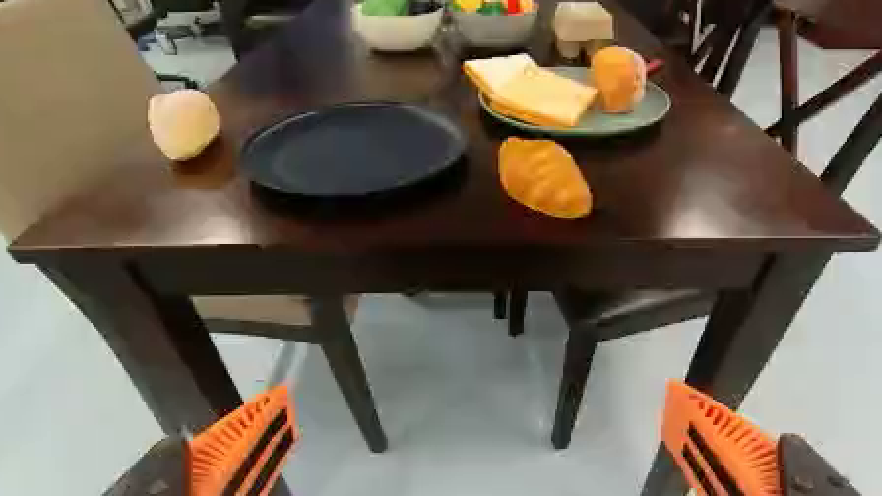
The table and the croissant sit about 0.196 m from each other.
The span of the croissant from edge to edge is 0.089 m.
